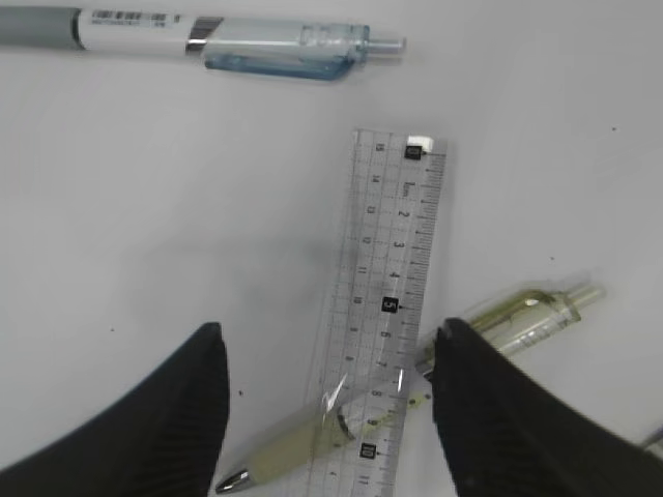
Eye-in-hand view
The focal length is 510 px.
Q: How far is the spot at pixel (335,114) from me, looking through this camera? (Unit: millimeters)
A: The depth is 162 mm.
Q: dist the spot at pixel (78,479) to the spot at pixel (351,133)? (Unit: millimeters)
A: Just about 124 mm.
Q: Give the 3D distance separating the spot at pixel (108,109) and the spot at pixel (159,170). (Unit: millimeters)
A: Straight line: 25 mm.
Q: The spot at pixel (296,377) and the spot at pixel (78,479): which is further from the camera?
A: Looks like the spot at pixel (296,377).
Q: camera to the spot at pixel (159,170) distance pls
(Unit: millimeters)
A: 169 mm.
Q: Is the spot at pixel (351,133) less than 320 mm from the camera?
A: yes
Q: Tell me the distance from the viewpoint to the spot at pixel (164,295). (Unit: millimeters)
A: Estimated at 178 mm.
Q: How far away from the viewer does the spot at pixel (108,109) sit? (Unit: millimeters)
A: The depth is 165 mm.
